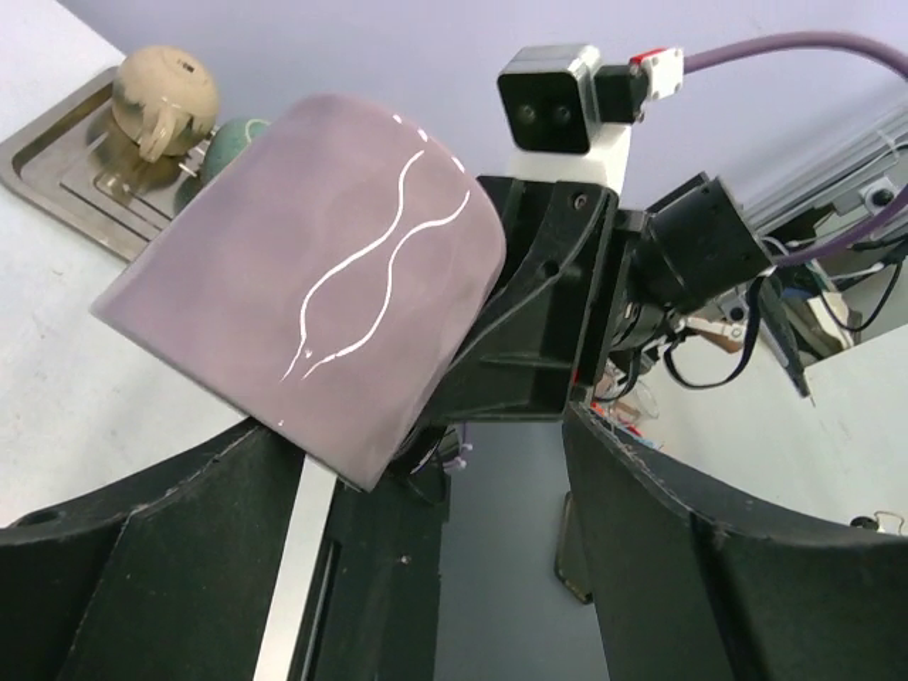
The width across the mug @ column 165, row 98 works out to 0.108 meters.
